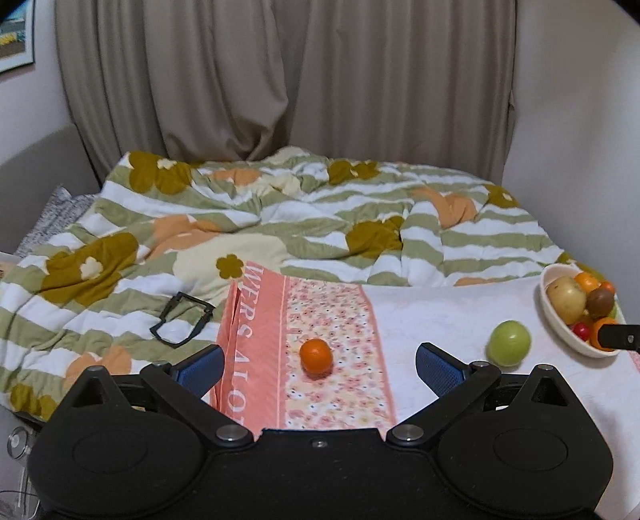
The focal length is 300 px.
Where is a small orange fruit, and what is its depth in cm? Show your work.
Pixel: (316, 358)
Edge pixels: (311, 339), (320, 374)
Size in the image = √((320 - 311)² + (374 - 339)²) = 36 px
True size ≈ 3.7 cm
Distance from the camera = focal length × true size / size in the image = 300 × 3.7 / 36 = 30.8 cm
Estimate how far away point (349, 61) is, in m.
1.051
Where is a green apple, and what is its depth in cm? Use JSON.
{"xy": [510, 342], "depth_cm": 28.6}
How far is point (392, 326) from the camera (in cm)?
35.9
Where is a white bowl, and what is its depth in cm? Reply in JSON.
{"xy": [552, 271], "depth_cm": 39.7}
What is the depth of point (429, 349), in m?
0.127
